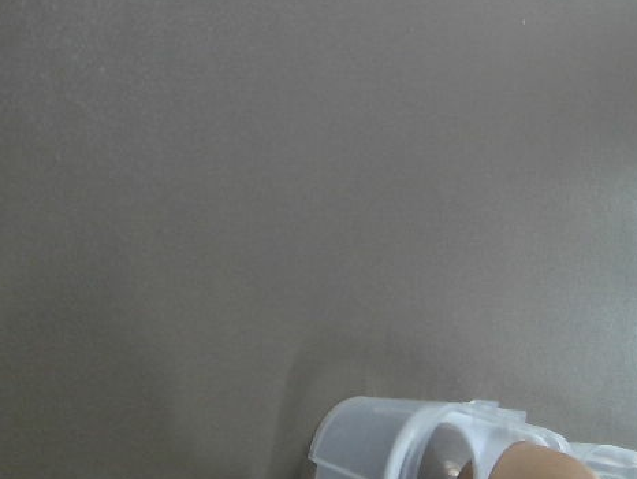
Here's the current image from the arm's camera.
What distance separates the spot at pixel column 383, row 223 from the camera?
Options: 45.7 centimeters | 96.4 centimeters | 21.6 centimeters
21.6 centimeters
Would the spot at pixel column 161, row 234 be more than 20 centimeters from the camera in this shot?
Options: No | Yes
No
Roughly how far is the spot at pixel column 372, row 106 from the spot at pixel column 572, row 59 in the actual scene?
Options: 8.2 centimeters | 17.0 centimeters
17.0 centimeters
